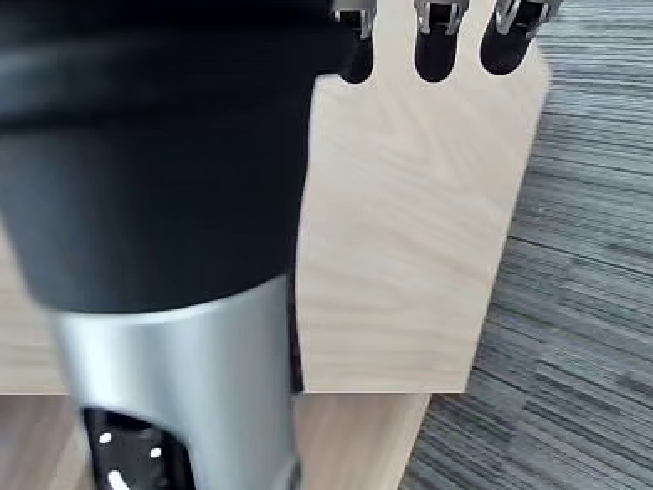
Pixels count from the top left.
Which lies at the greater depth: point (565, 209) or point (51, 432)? point (565, 209)
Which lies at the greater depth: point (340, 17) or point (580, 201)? point (580, 201)
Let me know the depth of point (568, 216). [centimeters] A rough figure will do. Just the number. 62
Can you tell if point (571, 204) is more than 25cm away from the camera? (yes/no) yes
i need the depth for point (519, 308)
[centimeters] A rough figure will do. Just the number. 64
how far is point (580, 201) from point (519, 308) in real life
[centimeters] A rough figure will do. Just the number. 16
